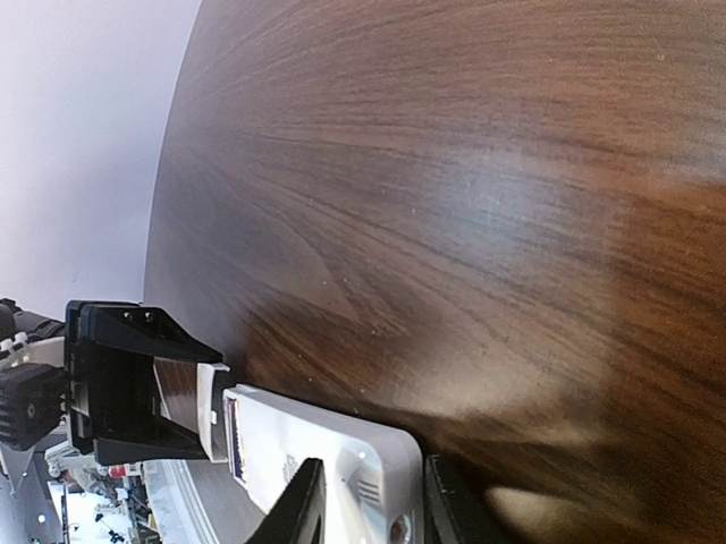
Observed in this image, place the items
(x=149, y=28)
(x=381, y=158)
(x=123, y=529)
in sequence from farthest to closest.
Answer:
(x=123, y=529) > (x=149, y=28) > (x=381, y=158)

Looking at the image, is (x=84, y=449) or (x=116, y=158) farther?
(x=116, y=158)

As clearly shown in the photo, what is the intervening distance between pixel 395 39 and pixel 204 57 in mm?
371

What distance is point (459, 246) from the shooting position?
0.310 feet

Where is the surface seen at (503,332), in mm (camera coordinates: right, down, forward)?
(31, 14, 83)

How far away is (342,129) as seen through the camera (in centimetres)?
13.8

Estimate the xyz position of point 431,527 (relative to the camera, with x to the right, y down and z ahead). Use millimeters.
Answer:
(15, 63, 79)

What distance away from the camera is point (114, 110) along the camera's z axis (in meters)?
0.537

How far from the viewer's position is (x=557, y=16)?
0.071m

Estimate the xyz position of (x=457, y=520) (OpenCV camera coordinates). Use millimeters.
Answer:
(17, 49, 63)

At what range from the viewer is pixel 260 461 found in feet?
0.469

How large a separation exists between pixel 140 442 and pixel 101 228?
557 mm

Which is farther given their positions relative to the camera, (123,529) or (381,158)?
(123,529)

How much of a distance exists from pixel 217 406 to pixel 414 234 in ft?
0.492

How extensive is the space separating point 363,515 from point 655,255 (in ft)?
0.302

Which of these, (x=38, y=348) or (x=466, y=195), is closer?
(x=466, y=195)

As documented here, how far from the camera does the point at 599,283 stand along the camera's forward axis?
6.6 cm

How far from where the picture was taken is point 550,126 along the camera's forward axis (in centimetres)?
7.5

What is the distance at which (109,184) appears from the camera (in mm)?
569

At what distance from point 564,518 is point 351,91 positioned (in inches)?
5.90

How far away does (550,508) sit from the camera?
0.223 ft

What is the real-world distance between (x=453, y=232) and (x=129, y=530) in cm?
389.9

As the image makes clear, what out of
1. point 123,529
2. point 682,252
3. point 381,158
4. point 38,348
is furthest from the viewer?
point 123,529
